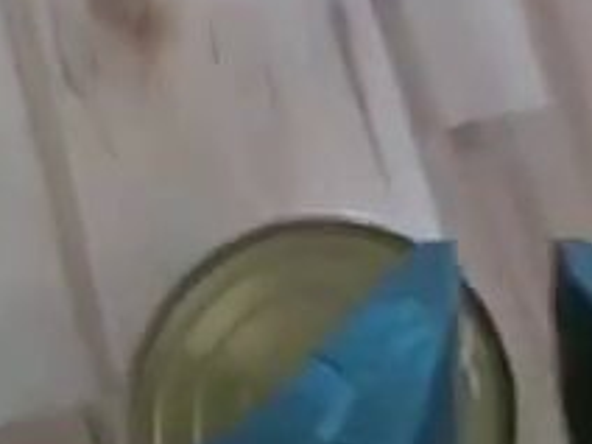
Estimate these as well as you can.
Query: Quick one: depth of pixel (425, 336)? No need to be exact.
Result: 8 centimetres
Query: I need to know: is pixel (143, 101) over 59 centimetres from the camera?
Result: no
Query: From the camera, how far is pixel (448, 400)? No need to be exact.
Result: 7 centimetres
